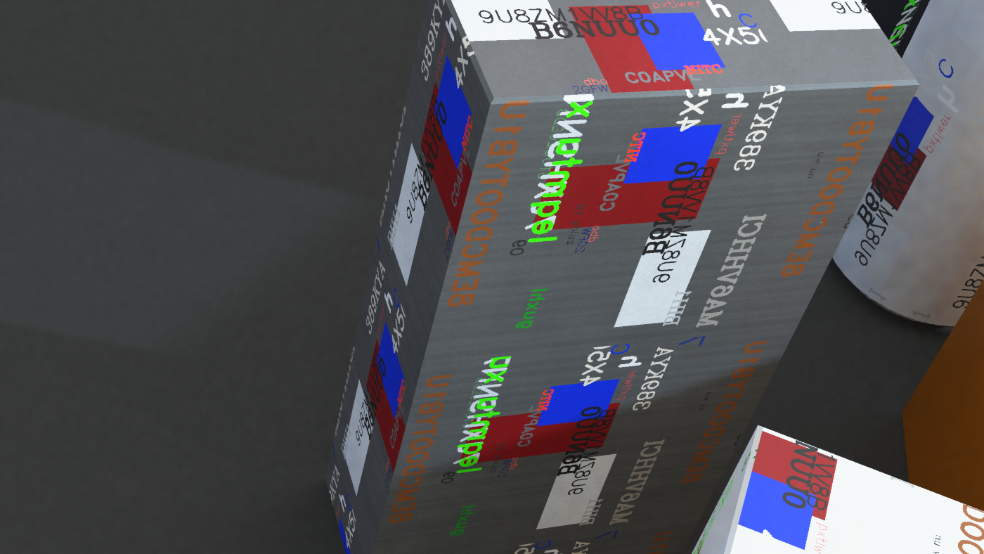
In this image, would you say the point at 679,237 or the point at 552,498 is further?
the point at 552,498

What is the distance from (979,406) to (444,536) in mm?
153

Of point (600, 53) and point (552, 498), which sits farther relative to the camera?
point (552, 498)

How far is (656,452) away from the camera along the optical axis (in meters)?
0.400

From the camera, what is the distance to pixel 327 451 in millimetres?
444

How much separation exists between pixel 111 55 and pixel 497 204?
0.879ft

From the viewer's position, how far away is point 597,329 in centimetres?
35.4

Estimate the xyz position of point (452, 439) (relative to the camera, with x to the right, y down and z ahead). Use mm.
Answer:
(-9, 38, 369)

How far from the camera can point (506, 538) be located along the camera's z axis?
1.345 feet

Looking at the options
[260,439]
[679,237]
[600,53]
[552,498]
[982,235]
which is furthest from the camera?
[982,235]

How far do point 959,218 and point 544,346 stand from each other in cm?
19.2

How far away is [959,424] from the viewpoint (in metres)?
0.449

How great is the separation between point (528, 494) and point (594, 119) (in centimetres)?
12.6

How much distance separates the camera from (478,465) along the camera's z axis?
1.249 feet

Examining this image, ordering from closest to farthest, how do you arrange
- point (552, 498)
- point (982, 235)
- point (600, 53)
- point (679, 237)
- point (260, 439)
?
1. point (600, 53)
2. point (679, 237)
3. point (552, 498)
4. point (260, 439)
5. point (982, 235)

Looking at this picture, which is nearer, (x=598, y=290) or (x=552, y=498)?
(x=598, y=290)

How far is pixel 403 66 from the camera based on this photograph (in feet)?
1.860

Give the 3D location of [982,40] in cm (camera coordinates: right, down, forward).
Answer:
(14.0, -6.7, 45.4)

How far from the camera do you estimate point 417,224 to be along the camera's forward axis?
34.0 centimetres

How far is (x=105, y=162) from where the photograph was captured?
50.4 centimetres

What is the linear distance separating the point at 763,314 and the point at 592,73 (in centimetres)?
9.2

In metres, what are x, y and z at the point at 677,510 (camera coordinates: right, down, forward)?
(0.049, 0.062, 0.425)

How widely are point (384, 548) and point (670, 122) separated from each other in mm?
143
